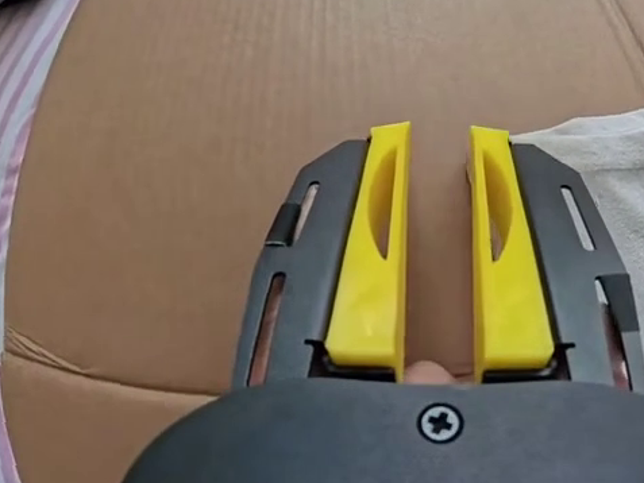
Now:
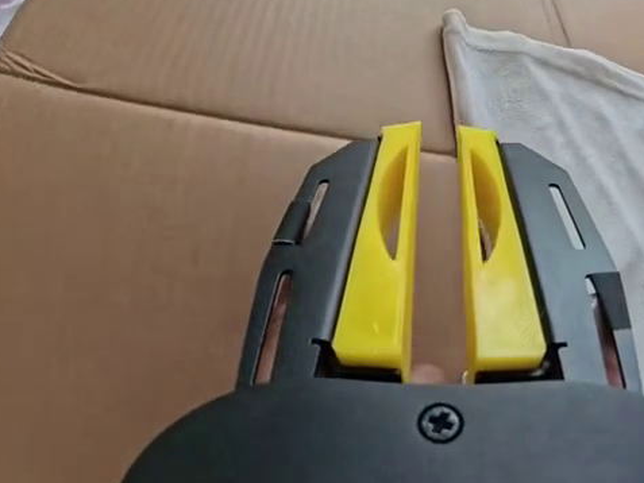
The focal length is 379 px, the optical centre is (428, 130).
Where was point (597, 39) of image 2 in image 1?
out of view
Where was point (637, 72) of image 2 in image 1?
out of view
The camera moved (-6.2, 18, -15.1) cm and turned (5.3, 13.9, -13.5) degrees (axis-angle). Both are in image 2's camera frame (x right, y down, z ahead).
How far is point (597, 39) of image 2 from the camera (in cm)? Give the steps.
Same point in image 1: out of view, so can't triangulate
Estimated depth ≈ 62.6 cm
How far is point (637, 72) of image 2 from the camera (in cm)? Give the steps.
Same point in image 1: out of view, so can't triangulate
Estimated depth ≈ 63.6 cm
